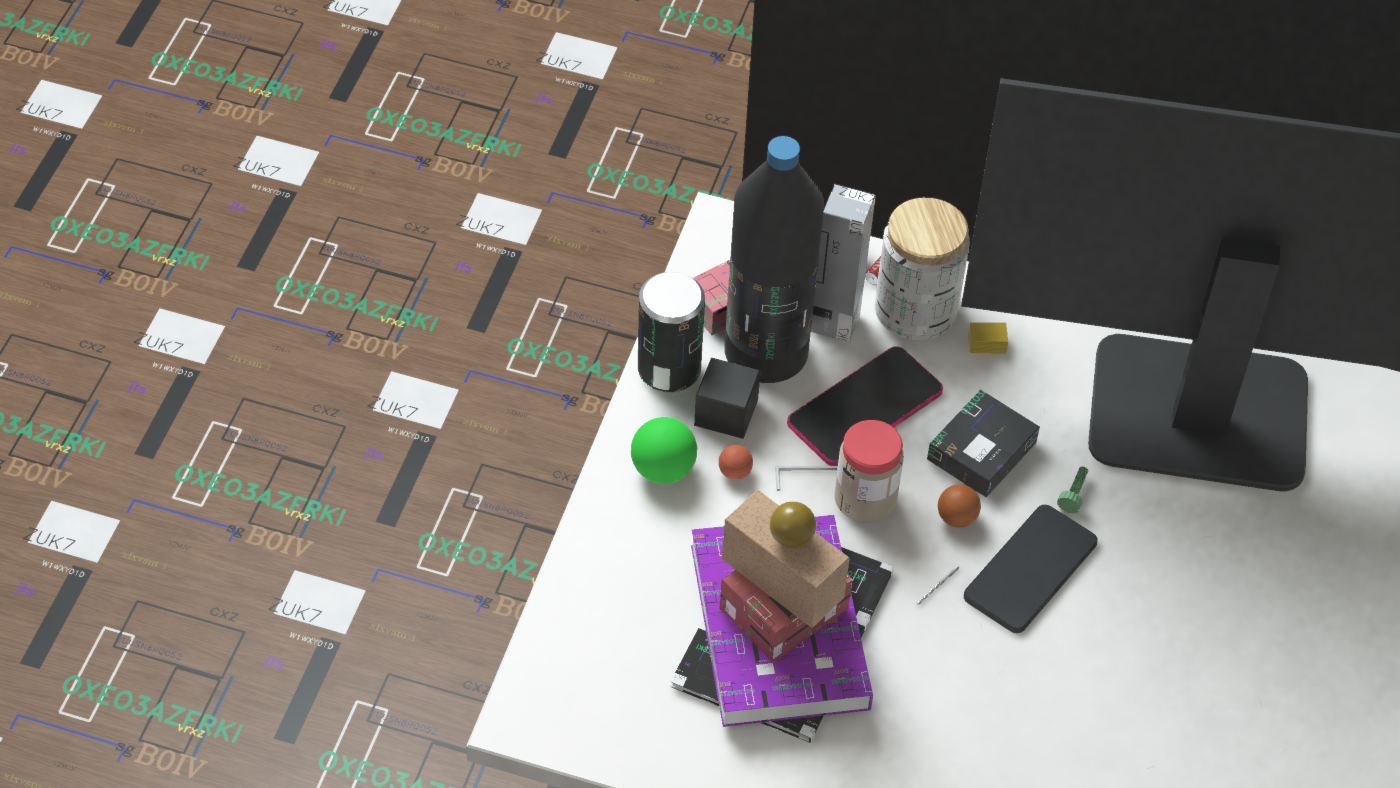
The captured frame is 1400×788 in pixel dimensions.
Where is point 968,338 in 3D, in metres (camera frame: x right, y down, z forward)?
(0.282, -0.058, 2.841)

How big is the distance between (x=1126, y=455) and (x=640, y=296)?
0.52 meters

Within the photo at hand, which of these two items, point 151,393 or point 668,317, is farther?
point 151,393

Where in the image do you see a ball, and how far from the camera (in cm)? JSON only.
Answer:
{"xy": [792, 524], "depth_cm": 245.2}

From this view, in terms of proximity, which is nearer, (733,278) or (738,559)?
(738,559)

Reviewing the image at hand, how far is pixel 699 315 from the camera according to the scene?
2.71 metres

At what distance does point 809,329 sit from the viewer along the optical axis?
9.089 feet

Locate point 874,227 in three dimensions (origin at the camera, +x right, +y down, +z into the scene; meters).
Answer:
(0.211, -0.201, 3.277)

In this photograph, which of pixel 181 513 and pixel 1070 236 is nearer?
pixel 1070 236

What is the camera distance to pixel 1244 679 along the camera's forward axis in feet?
8.53

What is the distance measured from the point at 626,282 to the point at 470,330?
0.24 m

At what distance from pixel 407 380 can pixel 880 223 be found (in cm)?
87.8

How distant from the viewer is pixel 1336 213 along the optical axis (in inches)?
99.21

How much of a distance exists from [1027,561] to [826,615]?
231 millimetres

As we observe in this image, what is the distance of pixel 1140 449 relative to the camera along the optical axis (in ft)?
9.02

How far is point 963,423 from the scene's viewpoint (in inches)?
107.81

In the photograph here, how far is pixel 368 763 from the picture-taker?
3472mm

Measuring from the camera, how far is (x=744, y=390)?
8.939 ft
